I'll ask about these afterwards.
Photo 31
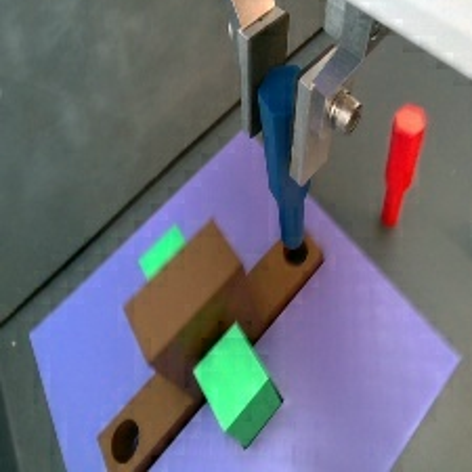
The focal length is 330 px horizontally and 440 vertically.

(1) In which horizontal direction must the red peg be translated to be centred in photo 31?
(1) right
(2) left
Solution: (2)
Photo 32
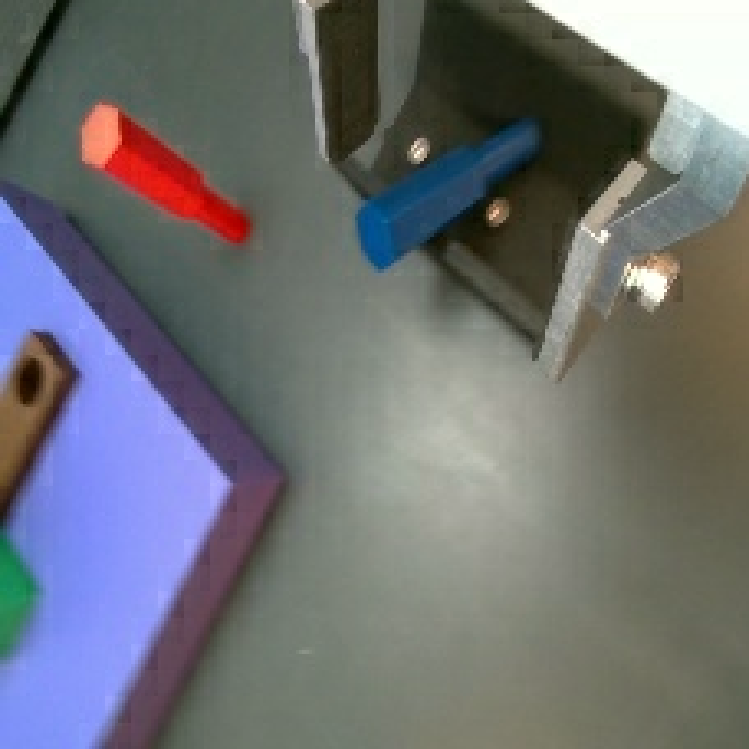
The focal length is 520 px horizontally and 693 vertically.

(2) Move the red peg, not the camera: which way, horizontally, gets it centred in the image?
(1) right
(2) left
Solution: (1)
